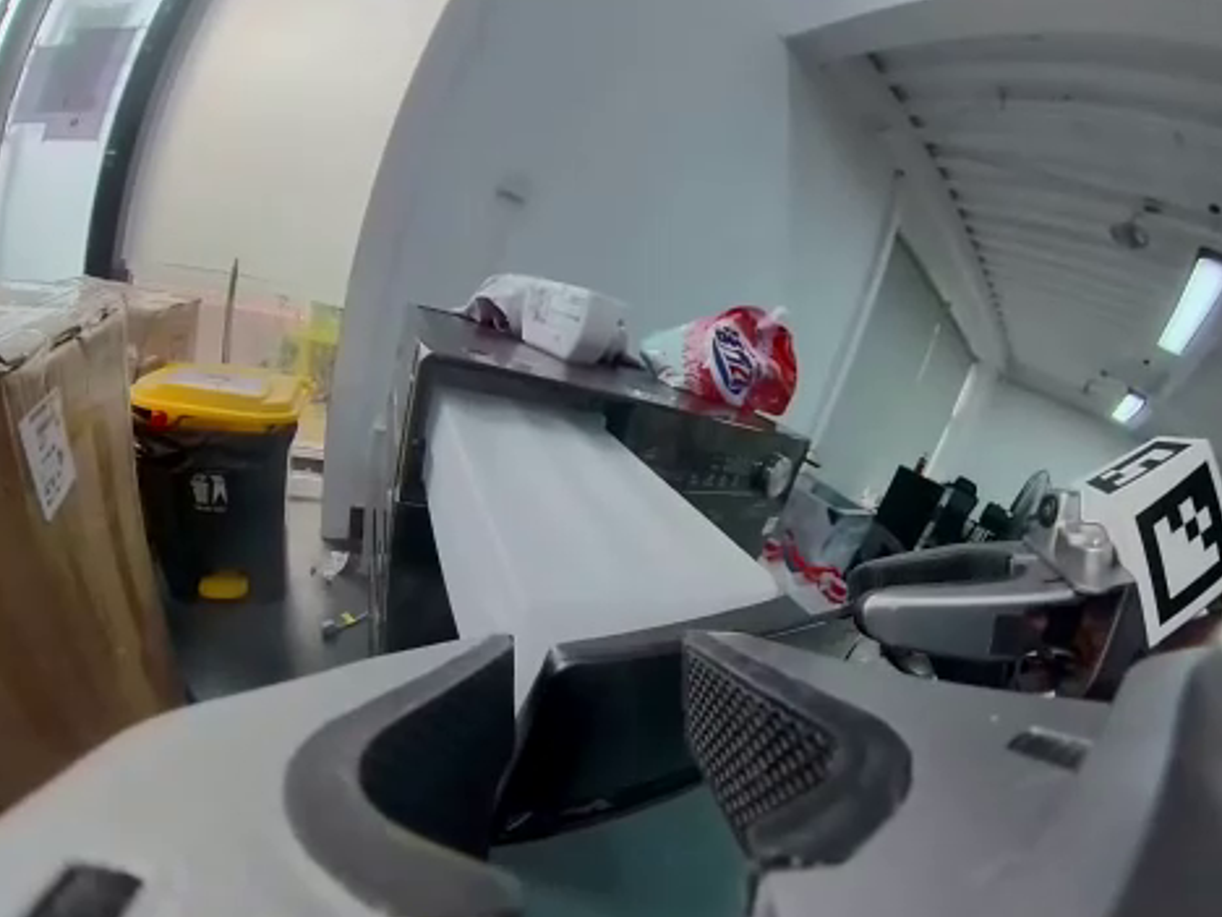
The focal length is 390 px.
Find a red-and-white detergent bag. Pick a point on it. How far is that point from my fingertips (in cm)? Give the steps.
Where the fingertips would meet: at (620, 624), depth ≈ 11.0 cm
Red-and-white detergent bag: at (737, 356), depth ≈ 63.2 cm
Ahead = object depth − fingertip depth = 63.2 − 11.0 = 52.2 cm
Right of the fingertips ≈ 23.4 cm
Down from the fingertips ≈ -20.1 cm
Straight-line distance = √(ahead² + right² + down²) = √(52.2² + 23.4² + (-20.1)²) = 60.6 cm
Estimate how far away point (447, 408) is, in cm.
29.2
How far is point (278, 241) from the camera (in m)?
0.974
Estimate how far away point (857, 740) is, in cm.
5.1
